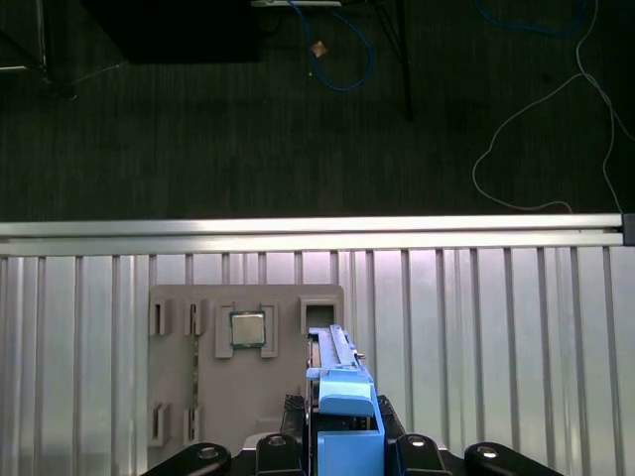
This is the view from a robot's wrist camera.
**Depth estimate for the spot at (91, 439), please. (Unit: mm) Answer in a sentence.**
Its depth is about 412mm.

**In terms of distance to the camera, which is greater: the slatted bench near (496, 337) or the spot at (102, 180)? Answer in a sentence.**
The spot at (102, 180) is the more distant one.

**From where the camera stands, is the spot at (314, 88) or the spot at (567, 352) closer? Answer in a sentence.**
It's the spot at (567, 352).

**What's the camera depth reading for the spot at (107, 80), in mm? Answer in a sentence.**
The camera is 1256mm from the spot at (107, 80).

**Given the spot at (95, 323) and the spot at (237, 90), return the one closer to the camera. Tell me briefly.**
The spot at (95, 323).

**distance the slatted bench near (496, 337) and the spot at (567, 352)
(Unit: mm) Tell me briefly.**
About 85mm, straight-line.

